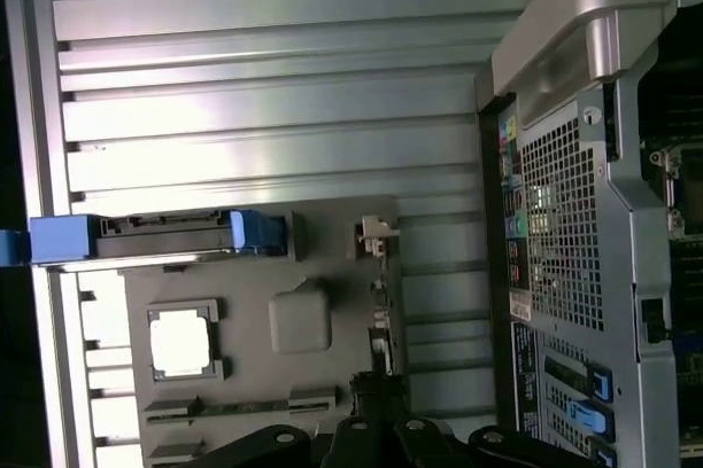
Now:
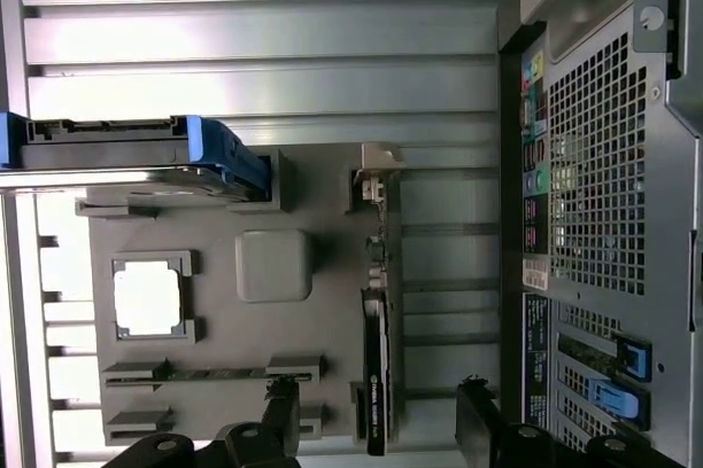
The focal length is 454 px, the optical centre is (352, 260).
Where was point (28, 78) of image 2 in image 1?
[67, 153]
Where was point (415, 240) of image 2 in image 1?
[413, 278]
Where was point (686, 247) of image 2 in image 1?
[629, 296]
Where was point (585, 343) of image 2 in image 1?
[567, 366]
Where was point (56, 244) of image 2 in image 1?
[94, 298]
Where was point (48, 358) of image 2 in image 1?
[91, 400]
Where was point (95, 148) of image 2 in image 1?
[156, 238]
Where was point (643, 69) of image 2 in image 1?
[591, 150]
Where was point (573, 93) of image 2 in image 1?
[541, 157]
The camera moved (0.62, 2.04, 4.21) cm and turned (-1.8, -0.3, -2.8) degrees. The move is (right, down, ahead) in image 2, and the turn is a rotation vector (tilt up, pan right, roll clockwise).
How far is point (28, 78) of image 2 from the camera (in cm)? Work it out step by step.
Match in image 1: (67, 153)
Lens distortion: small
Without the rotation = (67, 153) rotated by (1.8, 0.3, 2.8) degrees = (74, 124)
Disparity in x = 74 - 28 = 46 px
Pixels from centre = 74 - 352 = -278 px
Depth = (focal length * move right - pixels from centre * move ahead) / disparity = (454 * 0.62 - (-278) * 4.21) / 46 = (281.48 - (-1170.38)) / 46 = 1451.86 / 46 = 31.6 cm
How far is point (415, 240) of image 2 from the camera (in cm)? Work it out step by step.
Match in image 1: (413, 278)
Lens distortion: small
Without the rotation = (413, 278) rotated by (1.8, 0.3, 2.8) degrees = (415, 267)
Disparity in y = 267 - 240 = 27 px
Pixels from centre = 267 - 260 = 7 px
Depth = (focal length * move down - pixels from centre * move ahead) / disparity = (454 * 2.04 - 7 * 4.21) / 27 = (926.16 - 29.47) / 27 = 896.69 / 27 = 33.2 cm
